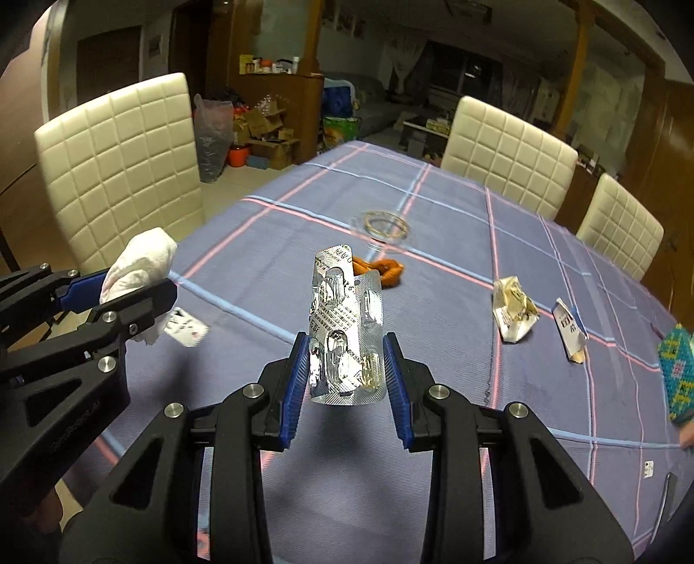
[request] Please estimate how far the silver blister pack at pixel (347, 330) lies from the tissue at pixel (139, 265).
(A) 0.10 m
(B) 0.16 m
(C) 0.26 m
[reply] A
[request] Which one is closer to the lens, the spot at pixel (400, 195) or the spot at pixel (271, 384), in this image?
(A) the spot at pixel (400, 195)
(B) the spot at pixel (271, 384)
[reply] B
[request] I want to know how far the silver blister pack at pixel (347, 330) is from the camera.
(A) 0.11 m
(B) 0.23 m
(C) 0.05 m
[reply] A
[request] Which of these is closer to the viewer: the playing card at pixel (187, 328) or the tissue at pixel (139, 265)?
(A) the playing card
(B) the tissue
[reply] B
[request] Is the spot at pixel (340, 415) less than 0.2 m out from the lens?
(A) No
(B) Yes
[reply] B
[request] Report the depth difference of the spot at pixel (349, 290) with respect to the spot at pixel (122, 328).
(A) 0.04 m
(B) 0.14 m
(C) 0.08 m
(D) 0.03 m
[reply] A
